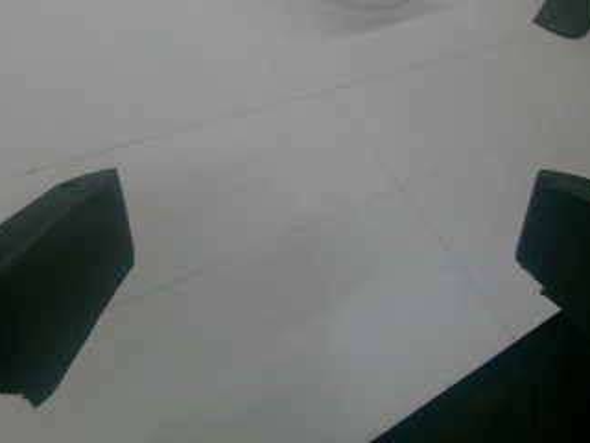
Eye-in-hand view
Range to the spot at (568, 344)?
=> Looks like 9 inches.
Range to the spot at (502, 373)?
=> Looks like 8 inches.
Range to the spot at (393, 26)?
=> Looks like 14 inches.
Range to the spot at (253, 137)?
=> Looks like 10 inches.
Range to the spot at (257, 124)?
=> Looks like 10 inches.
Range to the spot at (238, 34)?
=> Looks like 12 inches.
